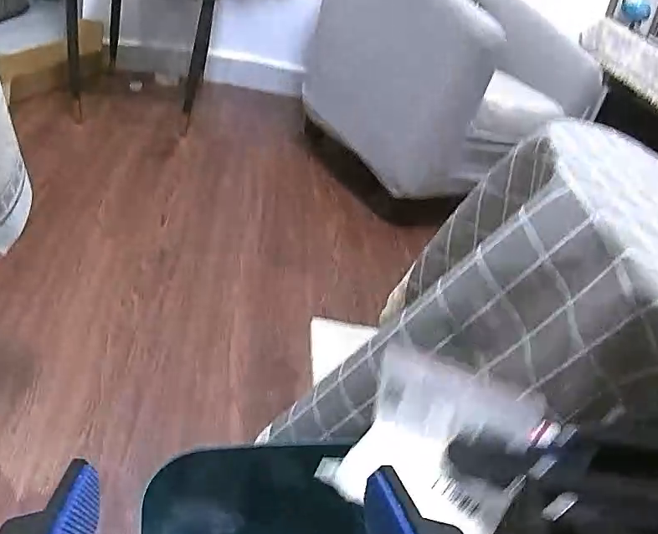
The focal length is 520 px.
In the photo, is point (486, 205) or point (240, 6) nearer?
point (486, 205)

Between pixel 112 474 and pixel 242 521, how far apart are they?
0.231 m

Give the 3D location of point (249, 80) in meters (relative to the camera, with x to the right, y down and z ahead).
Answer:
(-0.250, -0.645, 1.677)

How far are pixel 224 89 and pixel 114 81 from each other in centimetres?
36.6

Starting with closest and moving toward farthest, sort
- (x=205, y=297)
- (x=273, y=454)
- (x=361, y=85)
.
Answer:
(x=273, y=454) → (x=205, y=297) → (x=361, y=85)

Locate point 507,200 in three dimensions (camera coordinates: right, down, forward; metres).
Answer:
(0.156, -0.060, 0.427)

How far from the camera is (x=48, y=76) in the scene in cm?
132.3

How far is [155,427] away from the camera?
0.643 meters

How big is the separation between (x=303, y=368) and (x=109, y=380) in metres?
0.303

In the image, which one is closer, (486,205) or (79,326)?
(486,205)

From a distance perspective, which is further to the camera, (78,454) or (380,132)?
(380,132)

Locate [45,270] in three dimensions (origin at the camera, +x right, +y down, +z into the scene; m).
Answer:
(-0.488, -0.004, 0.799)

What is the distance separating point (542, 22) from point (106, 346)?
1451 millimetres

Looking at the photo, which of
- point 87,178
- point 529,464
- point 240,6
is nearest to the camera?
point 529,464

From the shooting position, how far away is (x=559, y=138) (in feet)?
1.222

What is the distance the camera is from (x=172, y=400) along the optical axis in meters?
0.683

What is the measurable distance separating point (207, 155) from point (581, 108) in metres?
1.055

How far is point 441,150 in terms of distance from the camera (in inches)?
41.60

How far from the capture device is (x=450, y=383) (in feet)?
0.714

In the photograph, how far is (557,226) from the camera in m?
0.290

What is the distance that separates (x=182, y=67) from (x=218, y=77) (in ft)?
0.410

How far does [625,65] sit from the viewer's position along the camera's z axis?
1.418 meters

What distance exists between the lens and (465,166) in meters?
1.136
